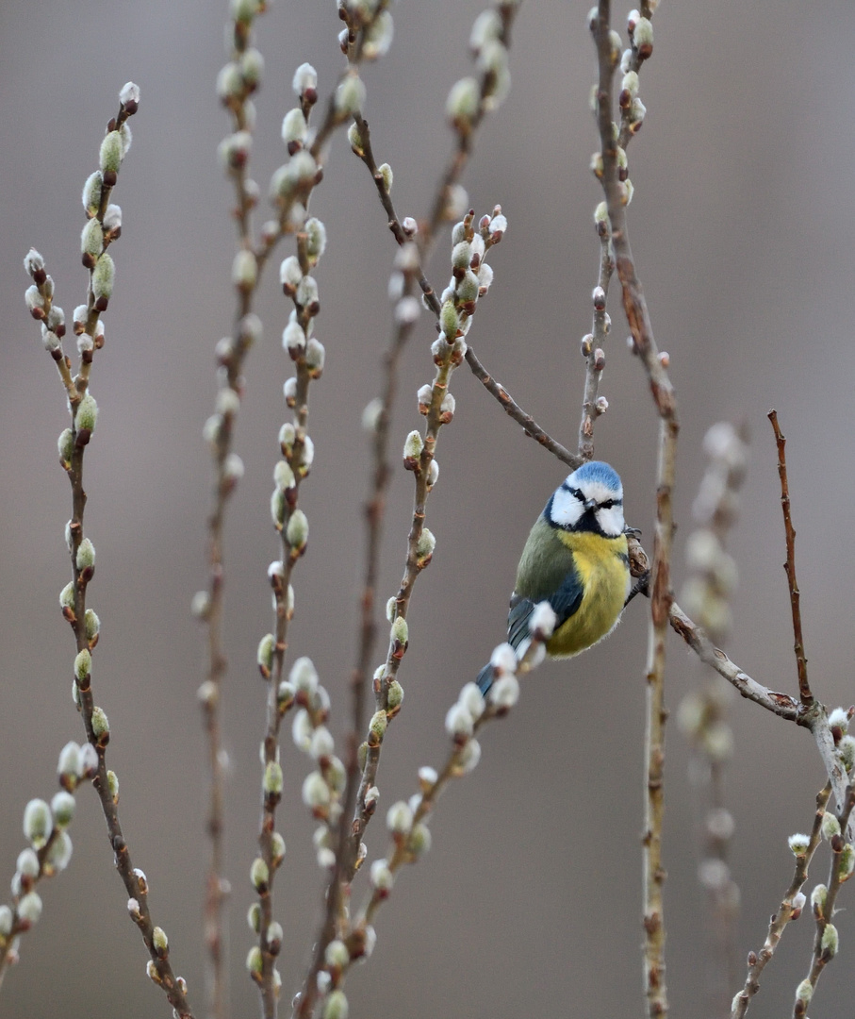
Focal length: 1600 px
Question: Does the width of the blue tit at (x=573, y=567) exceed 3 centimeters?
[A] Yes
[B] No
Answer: [A]

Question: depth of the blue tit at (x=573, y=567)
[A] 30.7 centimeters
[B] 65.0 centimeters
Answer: [B]

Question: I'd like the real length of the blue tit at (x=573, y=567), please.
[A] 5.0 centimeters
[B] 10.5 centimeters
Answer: [B]

